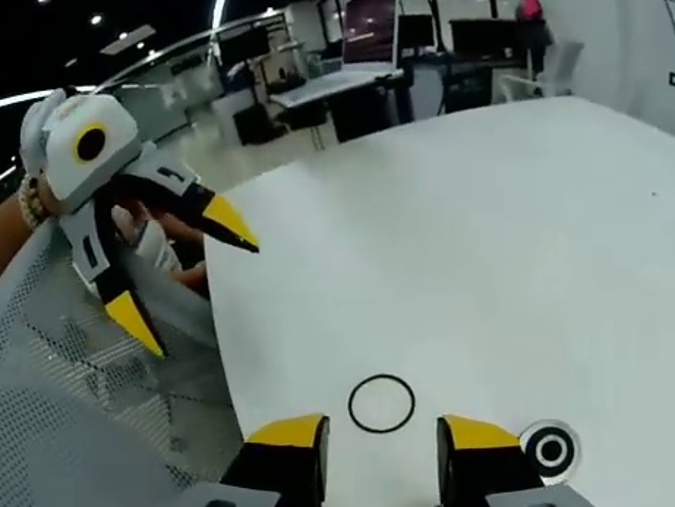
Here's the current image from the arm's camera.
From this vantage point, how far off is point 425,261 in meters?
Approximately 0.281 meters.
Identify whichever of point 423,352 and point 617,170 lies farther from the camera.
Point 617,170.
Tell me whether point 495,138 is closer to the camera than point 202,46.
Yes.
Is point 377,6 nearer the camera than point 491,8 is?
Yes.
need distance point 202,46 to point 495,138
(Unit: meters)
Approximately 5.121 meters.
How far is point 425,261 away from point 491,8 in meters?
Approximately 3.380 meters.
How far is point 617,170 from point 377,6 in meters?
Approximately 0.608 meters.
